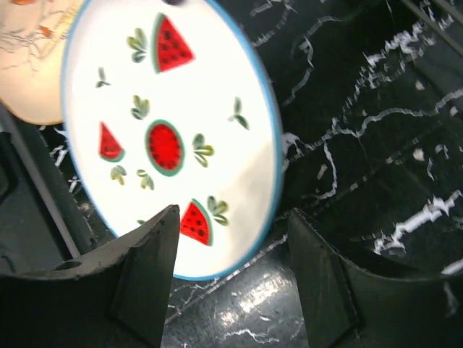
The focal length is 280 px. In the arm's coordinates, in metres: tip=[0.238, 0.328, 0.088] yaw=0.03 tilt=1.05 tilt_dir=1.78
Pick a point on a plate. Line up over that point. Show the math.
Plate: at (169, 106)
Going straight down, the gripper lands at: (240, 214)
Offset right in the image ~ -0.045 m
Offset up in the image ~ 0.069 m
Image right, in the arm's axes = (cos(yaw), sin(yaw)) = (cos(0.03), sin(0.03)) = (1.000, 0.030)
Image up, in the arm's axes = (-sin(yaw), cos(yaw)) = (-0.030, 1.000)
Move = offset right * image right + offset up * image up = -0.045 * (1.000, 0.030) + 0.069 * (-0.030, 1.000) = (-0.047, 0.068) m
New position = tip + move = (0.238, 0.328) + (-0.047, 0.068) = (0.191, 0.396) m
Length of the move = sqrt((-0.047)**2 + 0.068**2) = 0.083 m
Lined up before moving (within 0.02 m)? 0.083 >= 0.02, so no
